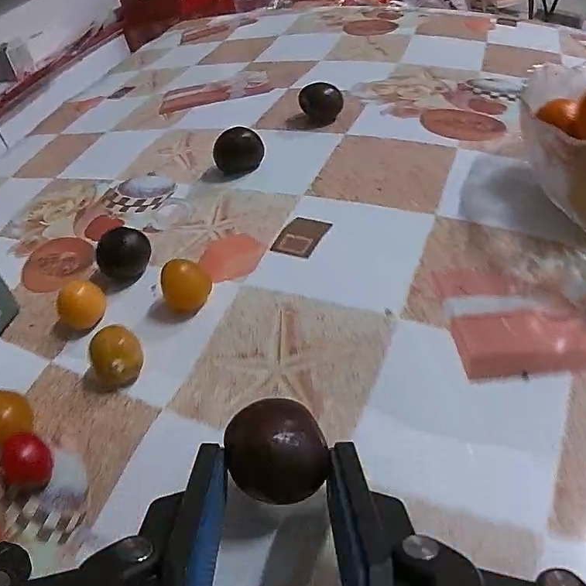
- Counting pixel columns from the left edge, does the red tomato @ 25,462 sit in a higher-numbered column than the dark purple fruit @ 275,441? Answer in JSON.
- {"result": "no"}
- To push the dark purple fruit @ 275,441 toward the red tomato @ 25,462, should I put my hand on the right or left side of the dark purple fruit @ 275,441, as seen from the camera? Answer in JSON.
- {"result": "right"}
